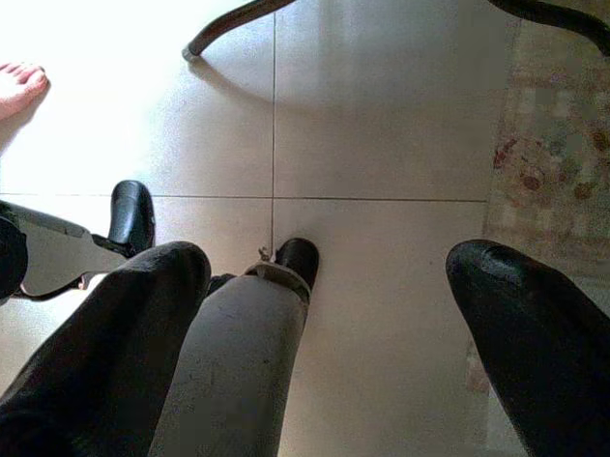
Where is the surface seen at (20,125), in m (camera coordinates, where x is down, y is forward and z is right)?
(-0.171, 0.638, -0.469)

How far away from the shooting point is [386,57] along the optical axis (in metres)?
0.576

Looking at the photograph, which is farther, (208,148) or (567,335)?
(208,148)

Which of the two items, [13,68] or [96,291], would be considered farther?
[13,68]

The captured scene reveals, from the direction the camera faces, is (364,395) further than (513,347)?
Yes

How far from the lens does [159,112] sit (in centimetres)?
61.5

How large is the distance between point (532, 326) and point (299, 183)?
548 mm

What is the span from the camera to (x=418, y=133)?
1.936 feet

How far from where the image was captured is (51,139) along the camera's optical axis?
2.086ft

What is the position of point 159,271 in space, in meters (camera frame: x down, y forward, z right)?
(0.009, 0.080, -0.030)

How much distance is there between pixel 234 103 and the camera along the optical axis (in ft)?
1.978

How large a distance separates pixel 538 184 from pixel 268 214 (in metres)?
0.415

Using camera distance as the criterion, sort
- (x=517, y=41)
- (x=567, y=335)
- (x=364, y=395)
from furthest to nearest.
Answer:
(x=364, y=395)
(x=517, y=41)
(x=567, y=335)

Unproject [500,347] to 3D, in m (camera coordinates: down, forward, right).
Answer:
(0.024, 0.080, 0.040)

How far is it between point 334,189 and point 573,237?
0.368 m

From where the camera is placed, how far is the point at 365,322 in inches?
24.74

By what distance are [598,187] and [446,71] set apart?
0.937 feet

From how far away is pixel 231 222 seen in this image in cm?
62.5

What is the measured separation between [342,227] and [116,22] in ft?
1.570

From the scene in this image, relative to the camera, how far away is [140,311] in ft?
0.227

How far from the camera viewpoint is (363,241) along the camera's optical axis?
613 millimetres

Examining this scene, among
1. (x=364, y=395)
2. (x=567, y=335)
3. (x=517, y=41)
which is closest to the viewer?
(x=567, y=335)

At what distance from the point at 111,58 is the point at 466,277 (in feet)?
2.251
